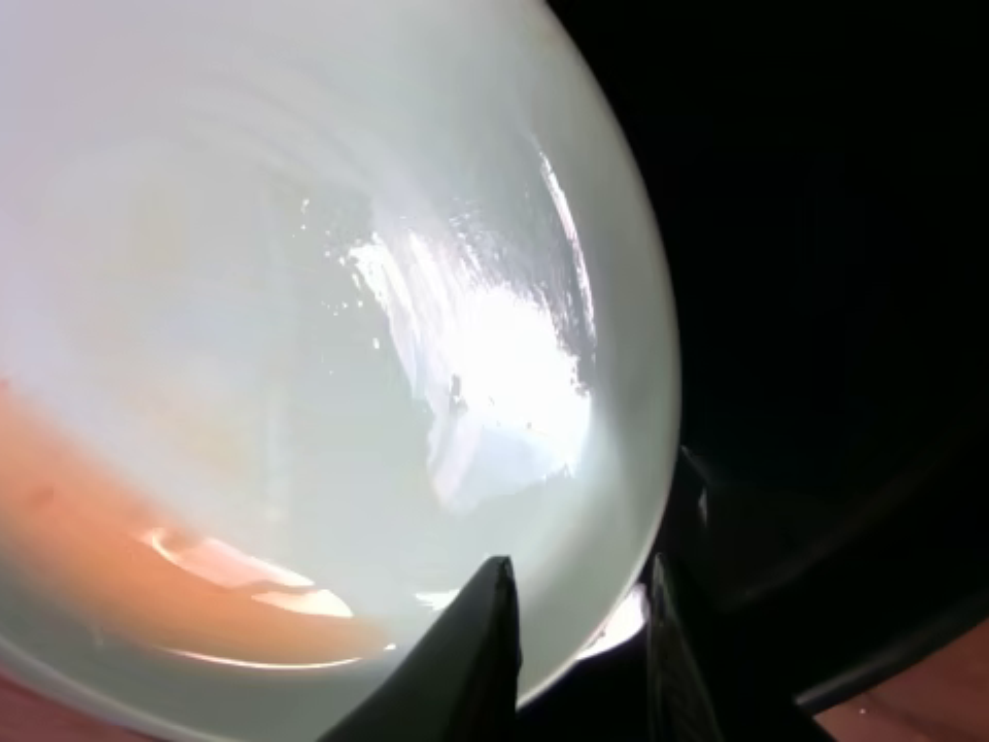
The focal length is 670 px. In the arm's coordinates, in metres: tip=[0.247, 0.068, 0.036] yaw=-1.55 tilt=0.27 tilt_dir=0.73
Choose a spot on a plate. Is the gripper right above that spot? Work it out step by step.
Plate: at (231, 310)
Spot straight below the gripper: (611, 495)
Offset right in the picture ≈ -0.078 m
Offset up in the picture ≈ 0.036 m
Picture right, in the arm's axes = (cos(yaw), sin(yaw)) = (cos(-1.55), sin(-1.55)) = (0.021, -1.000)
Picture up, in the arm's axes = (-sin(yaw), cos(yaw)) = (1.000, 0.021)
Move = offset right · picture right + offset up · picture up = -0.078 · (0.021, -1.000) + 0.036 · (1.000, 0.021) = (0.034, 0.079) m
Target = tip + move = (0.247, 0.068) + (0.034, 0.079) = (0.281, 0.147) m
Length of the move = √(0.034² + 0.079²) = 0.086 m
Lined up (within 0.02 m)? 0.086 ≥ 0.02, so no
